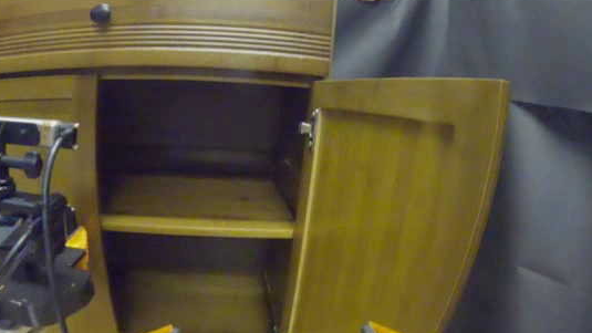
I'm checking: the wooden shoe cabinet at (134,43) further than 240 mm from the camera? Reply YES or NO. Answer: YES
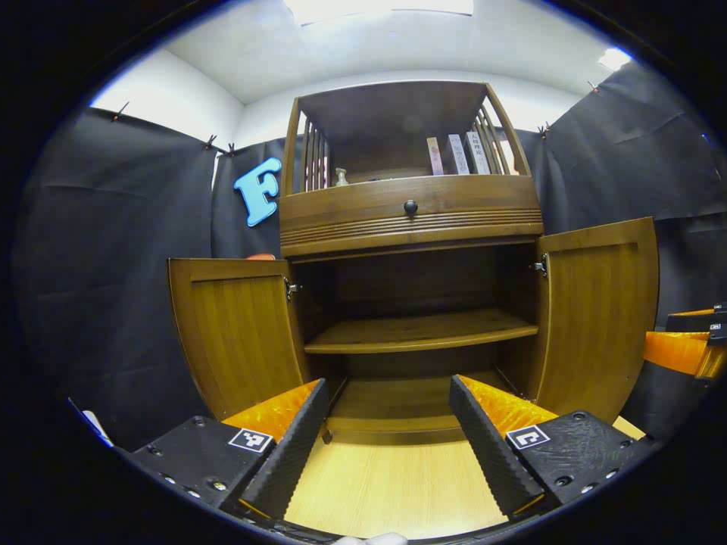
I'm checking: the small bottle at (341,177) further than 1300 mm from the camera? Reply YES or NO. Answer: NO
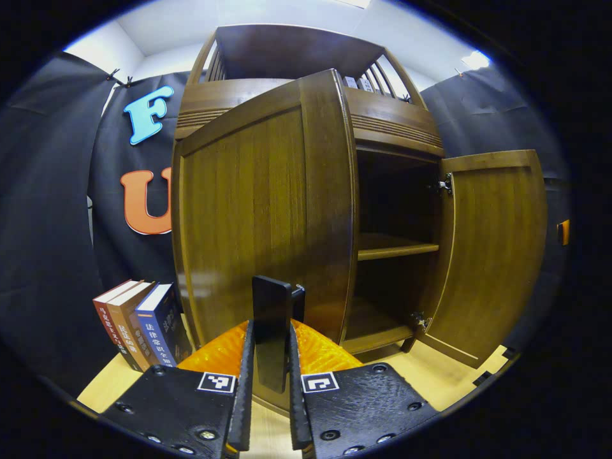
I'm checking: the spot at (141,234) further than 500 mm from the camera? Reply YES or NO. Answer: YES
